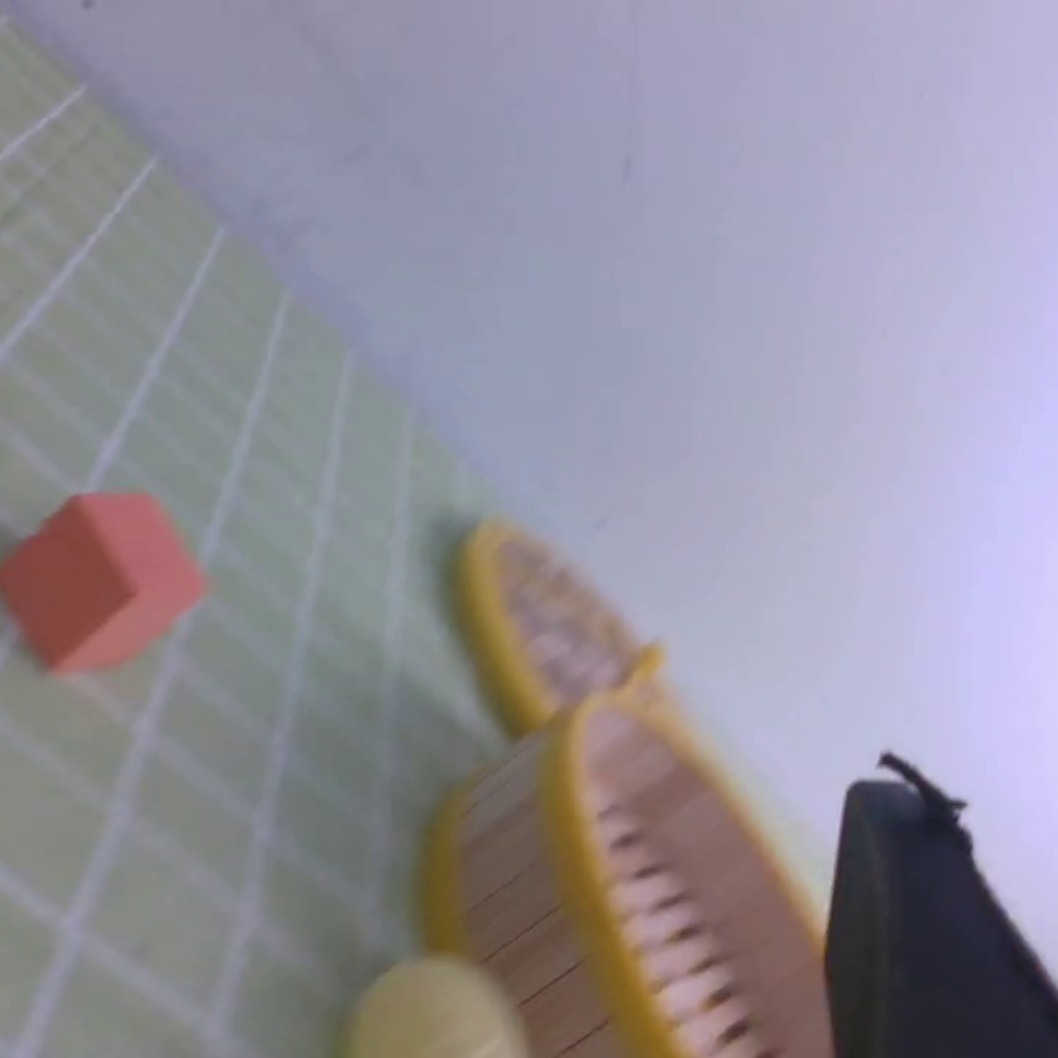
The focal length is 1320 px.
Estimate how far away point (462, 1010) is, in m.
0.360
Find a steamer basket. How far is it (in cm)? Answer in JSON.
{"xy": [604, 886], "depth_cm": 40.0}
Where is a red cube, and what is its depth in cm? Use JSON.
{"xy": [102, 578], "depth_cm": 35.0}
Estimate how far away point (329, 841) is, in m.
0.417
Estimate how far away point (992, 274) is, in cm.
75.2
